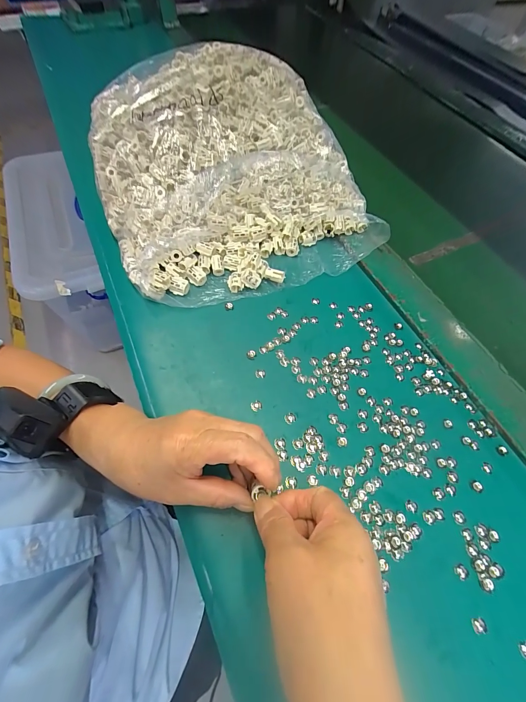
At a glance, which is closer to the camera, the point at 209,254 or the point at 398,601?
the point at 398,601

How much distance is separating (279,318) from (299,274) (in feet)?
0.235

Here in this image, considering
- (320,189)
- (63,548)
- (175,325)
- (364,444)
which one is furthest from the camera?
(320,189)

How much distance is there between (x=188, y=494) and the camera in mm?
211

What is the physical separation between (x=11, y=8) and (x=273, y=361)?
115.2 centimetres

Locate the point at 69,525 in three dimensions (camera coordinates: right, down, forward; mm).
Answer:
(-140, 126, 220)

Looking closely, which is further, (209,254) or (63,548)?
(209,254)

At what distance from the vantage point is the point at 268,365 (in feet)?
1.055

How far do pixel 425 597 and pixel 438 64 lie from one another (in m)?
1.017

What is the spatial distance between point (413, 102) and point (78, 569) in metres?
1.153

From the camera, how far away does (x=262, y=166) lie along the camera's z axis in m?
0.392

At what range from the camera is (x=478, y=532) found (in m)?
0.257

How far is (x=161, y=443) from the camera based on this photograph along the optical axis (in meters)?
0.200

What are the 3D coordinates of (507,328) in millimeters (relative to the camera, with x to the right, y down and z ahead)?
(295, -28, 368)

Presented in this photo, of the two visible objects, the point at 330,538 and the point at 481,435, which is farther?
the point at 481,435

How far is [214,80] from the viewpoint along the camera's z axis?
430 millimetres

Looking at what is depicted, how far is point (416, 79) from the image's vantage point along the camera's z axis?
749 mm

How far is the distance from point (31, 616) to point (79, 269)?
832 mm

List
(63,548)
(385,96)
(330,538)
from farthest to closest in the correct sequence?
(385,96), (63,548), (330,538)

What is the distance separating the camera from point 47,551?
19.9 cm

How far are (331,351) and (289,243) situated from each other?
6.33 inches

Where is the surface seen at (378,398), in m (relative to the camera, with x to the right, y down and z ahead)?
(0.118, 0.048, 0.311)

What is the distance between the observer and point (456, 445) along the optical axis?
0.960 ft
